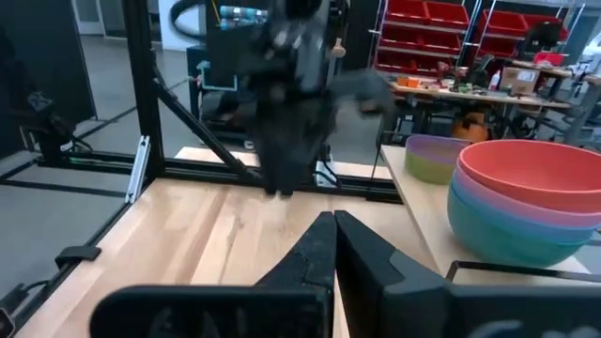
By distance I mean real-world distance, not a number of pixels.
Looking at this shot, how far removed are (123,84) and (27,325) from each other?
4354 millimetres

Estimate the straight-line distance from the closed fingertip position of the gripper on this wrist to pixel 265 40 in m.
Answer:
0.15

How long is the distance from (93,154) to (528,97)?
3667 millimetres

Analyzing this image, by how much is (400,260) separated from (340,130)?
3636 mm

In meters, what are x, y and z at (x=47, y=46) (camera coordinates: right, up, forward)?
(-2.195, 1.081, 2.621)

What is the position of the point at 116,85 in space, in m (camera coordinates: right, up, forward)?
(-2.408, 1.118, 3.967)

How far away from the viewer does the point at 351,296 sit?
0.08 metres

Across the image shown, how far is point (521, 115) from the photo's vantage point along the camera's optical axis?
10.986 feet

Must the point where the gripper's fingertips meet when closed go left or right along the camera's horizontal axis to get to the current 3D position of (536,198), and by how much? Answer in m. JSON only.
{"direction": "right", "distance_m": 0.211}

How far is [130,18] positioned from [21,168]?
2.46 meters

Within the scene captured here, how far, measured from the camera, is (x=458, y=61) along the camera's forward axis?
4.12 m

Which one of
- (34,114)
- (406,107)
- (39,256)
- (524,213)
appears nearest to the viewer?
(524,213)

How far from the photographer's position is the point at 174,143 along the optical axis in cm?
275.1

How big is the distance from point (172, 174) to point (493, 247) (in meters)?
0.67

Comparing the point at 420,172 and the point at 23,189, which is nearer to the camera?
the point at 420,172

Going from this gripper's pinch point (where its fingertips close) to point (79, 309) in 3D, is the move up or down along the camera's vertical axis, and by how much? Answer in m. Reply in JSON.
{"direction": "down", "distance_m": 0.173}

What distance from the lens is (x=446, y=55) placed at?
410.7 centimetres

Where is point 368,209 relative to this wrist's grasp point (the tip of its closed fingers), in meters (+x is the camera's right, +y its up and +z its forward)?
(0.147, -0.071, 0.601)

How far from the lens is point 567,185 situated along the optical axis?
348 millimetres

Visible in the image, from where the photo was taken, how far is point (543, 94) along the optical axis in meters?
3.17

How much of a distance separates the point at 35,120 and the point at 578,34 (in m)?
5.91

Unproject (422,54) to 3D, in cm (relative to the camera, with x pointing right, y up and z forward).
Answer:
(164.7, 157.9, 412.4)

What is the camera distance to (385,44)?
13.376 ft

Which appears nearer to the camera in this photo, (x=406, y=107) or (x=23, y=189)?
(x=23, y=189)

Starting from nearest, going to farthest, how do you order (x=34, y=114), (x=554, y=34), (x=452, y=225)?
(x=452, y=225)
(x=34, y=114)
(x=554, y=34)

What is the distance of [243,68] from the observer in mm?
216

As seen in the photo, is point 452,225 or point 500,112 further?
point 500,112
